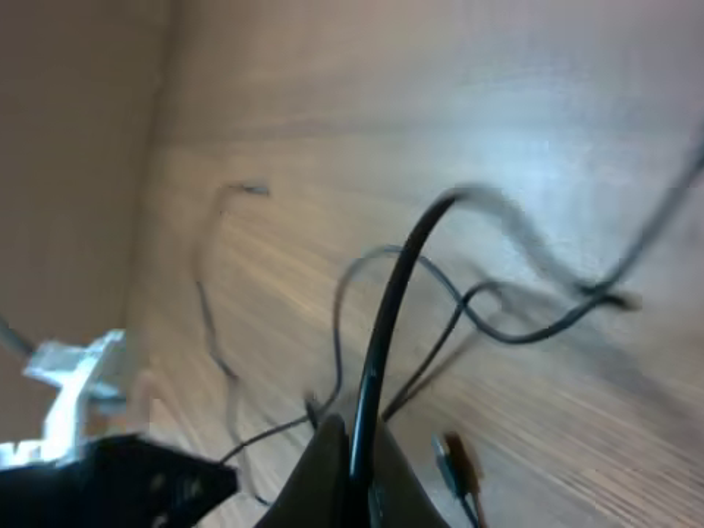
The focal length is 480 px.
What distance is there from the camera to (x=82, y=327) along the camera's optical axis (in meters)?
0.751

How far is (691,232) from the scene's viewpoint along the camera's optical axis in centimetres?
17.5

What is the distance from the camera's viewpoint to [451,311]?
26.0 centimetres

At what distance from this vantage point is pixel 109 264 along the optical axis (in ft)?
2.454

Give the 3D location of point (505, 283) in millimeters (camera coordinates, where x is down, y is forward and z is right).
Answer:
(10, 235, 76)

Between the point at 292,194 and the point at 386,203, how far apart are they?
0.117 metres

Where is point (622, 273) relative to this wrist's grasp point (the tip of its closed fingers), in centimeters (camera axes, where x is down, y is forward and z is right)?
(-3.1, 9.8, 11.0)

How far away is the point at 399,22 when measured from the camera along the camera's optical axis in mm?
311

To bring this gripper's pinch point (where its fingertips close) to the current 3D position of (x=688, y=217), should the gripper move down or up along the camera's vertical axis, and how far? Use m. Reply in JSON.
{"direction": "up", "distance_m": 0.052}

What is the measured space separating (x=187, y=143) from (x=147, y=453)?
1.439ft

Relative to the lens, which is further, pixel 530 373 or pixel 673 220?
pixel 530 373

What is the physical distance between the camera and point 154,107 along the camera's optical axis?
72.6cm

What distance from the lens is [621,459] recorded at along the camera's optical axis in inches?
7.40

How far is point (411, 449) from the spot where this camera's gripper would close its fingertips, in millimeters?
197

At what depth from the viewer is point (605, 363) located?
0.196 metres

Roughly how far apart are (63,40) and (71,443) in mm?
609

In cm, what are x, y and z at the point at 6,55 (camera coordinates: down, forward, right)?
(-27.1, 61.2, -44.7)

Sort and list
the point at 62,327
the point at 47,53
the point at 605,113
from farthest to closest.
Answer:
the point at 62,327 > the point at 47,53 > the point at 605,113

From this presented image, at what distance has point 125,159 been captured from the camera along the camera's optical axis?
0.722 meters

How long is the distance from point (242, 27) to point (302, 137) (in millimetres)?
198

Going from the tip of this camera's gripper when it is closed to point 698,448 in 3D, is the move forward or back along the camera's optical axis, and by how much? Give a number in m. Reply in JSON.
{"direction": "forward", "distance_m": 0.074}

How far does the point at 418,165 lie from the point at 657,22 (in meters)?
0.134

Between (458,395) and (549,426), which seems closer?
(549,426)

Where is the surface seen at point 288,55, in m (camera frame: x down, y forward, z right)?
(-0.187, 0.424, -0.057)

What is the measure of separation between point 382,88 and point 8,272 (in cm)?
63.3

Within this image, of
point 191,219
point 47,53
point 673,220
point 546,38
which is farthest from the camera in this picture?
point 47,53

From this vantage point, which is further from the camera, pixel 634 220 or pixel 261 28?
pixel 261 28
